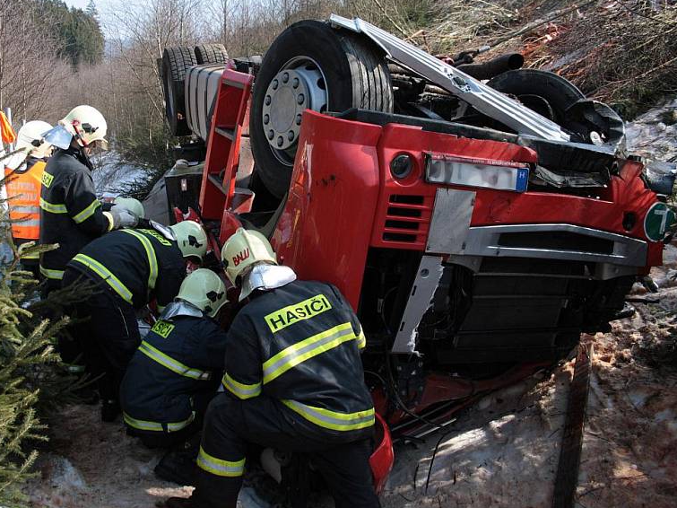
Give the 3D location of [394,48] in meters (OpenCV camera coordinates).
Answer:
(0.28, -1.02, 2.95)

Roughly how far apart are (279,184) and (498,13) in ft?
28.1

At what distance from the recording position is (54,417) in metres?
3.03

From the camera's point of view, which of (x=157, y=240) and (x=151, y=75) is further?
(x=151, y=75)

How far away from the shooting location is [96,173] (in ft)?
54.6

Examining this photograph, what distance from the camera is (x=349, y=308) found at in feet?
8.09

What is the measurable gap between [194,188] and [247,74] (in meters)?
1.87

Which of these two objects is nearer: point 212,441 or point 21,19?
point 212,441

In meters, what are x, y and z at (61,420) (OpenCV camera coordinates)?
(-1.50, 0.90, 3.23)

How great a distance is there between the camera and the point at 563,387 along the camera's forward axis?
3.43 meters

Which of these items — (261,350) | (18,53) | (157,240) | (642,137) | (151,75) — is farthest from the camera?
(151,75)

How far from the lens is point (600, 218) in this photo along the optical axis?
8.85ft

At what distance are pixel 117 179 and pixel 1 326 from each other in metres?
14.0

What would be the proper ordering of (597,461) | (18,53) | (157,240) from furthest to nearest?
(18,53) > (157,240) > (597,461)

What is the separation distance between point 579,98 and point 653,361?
1.56 m

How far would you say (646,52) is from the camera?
6358 millimetres

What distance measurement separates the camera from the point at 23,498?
216 cm

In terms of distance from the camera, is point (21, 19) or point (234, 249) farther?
point (21, 19)

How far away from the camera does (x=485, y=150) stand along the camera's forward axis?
8.05 feet

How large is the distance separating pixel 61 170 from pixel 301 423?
106 inches

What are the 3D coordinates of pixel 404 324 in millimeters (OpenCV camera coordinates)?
(295, 313, 2652)

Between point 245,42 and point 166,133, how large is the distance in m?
4.08

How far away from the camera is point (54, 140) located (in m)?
4.09
